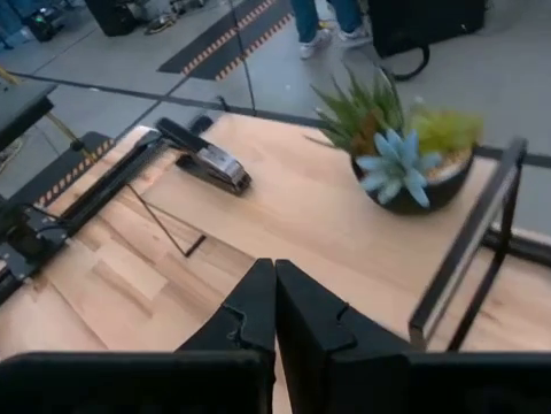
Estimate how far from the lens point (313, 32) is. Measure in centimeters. 283 cm.
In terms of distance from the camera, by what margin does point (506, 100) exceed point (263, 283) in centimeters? 180 cm.
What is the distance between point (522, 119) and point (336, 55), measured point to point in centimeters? 133 cm.
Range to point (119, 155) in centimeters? 93 cm.
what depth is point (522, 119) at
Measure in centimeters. 178 cm.
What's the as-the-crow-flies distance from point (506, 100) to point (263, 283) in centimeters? 218 cm.
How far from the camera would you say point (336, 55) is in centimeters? 270 cm.
